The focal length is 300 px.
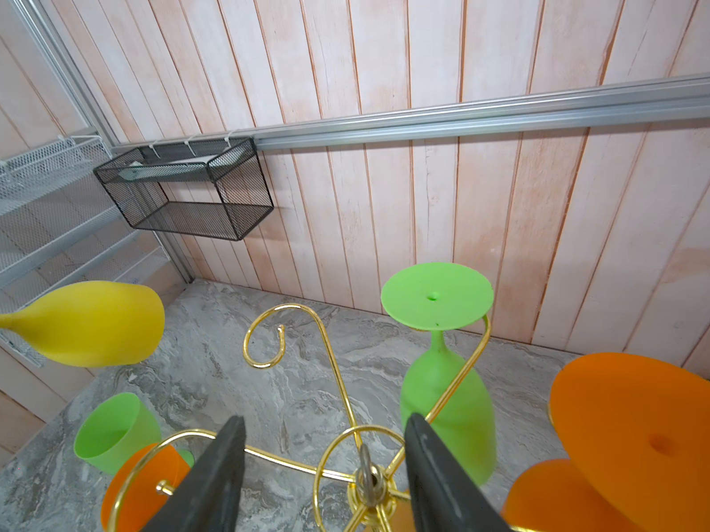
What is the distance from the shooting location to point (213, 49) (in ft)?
1.555

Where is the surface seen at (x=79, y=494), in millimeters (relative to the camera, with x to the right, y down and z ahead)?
(-465, 362, 458)

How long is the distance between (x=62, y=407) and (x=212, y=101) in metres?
0.756

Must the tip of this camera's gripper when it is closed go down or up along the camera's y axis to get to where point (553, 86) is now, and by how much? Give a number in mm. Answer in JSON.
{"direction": "up", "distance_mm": 244}

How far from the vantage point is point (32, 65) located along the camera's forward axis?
53.1 centimetres

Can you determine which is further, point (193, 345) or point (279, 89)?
point (193, 345)

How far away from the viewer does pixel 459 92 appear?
1.314 ft

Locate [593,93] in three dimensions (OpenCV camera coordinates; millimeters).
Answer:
(237, -163, 325)

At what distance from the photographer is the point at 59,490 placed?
466mm

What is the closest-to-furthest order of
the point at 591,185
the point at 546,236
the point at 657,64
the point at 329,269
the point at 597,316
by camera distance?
the point at 657,64, the point at 591,185, the point at 546,236, the point at 597,316, the point at 329,269

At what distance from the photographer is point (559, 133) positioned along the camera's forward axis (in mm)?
391

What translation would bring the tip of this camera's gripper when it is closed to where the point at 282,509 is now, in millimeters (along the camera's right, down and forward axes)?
(-94, 273, 322)

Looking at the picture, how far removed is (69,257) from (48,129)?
26.3cm

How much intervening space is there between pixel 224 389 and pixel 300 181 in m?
0.414

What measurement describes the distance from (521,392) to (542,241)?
0.221 m

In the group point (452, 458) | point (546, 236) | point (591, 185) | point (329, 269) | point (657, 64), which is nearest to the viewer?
point (452, 458)

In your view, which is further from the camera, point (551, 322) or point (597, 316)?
point (551, 322)

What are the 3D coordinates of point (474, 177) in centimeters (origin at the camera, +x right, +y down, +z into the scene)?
(17.1, -12.3, 45.6)

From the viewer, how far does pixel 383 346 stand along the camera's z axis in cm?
59.6

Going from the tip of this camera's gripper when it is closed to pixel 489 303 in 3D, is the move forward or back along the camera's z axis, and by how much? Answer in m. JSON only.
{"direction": "forward", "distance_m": 0.109}

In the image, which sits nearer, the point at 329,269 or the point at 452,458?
the point at 452,458

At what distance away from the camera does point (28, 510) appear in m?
0.446

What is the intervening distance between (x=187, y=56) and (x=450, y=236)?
0.549 metres

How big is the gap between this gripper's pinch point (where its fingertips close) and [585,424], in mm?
119

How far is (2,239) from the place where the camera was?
48.3 cm

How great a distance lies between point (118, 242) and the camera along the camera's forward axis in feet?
2.015

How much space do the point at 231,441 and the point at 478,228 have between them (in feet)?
1.609
